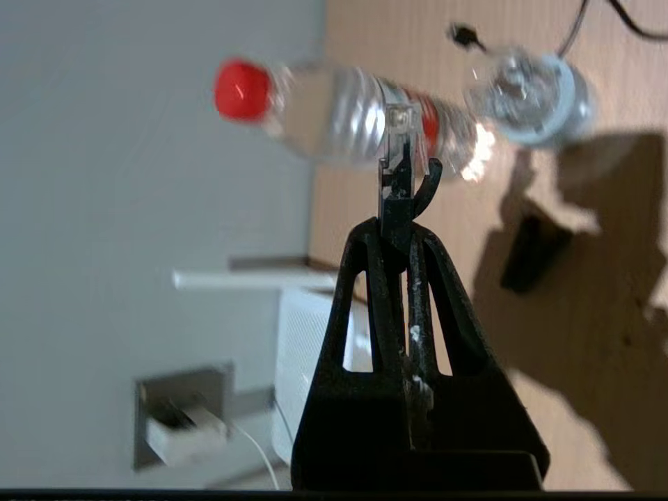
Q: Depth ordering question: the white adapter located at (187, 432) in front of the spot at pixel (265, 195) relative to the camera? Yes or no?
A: yes
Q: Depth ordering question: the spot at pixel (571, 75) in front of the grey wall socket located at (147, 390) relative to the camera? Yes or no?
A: yes
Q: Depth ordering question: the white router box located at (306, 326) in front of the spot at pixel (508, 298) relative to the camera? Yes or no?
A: no
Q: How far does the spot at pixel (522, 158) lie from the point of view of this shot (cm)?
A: It's 35.4 cm away.
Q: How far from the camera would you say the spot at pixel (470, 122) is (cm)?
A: 36.4 cm.
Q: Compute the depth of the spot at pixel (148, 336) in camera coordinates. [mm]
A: Close to 444 mm.
